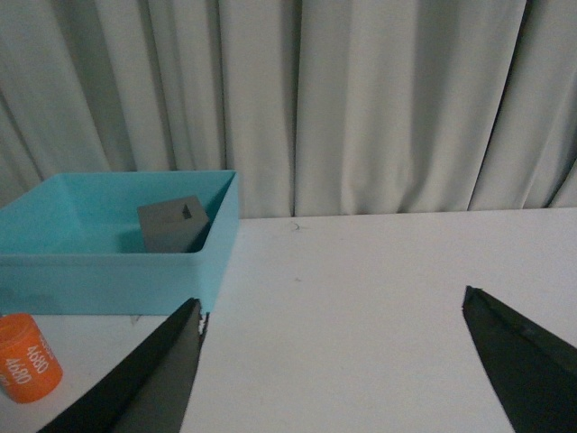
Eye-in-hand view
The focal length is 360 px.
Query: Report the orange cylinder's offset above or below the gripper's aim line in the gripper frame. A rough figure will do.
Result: 0.23 m down
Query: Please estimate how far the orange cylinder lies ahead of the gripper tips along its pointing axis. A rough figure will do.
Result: 0.15 m
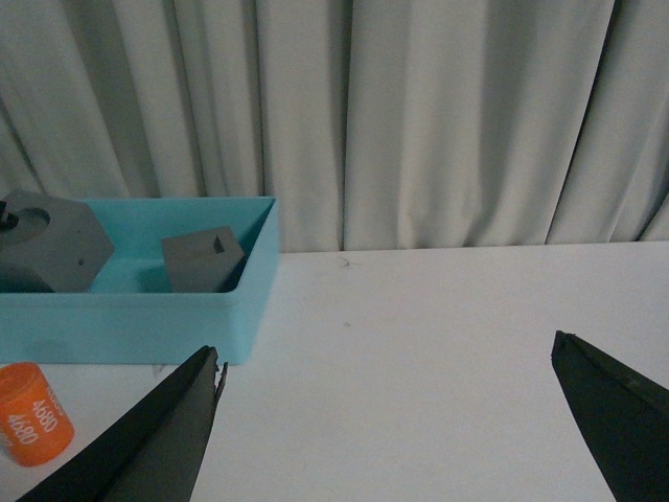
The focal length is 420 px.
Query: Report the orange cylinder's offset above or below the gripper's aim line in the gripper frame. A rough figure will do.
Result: 0.22 m down
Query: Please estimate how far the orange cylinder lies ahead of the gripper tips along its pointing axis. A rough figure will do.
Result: 0.15 m
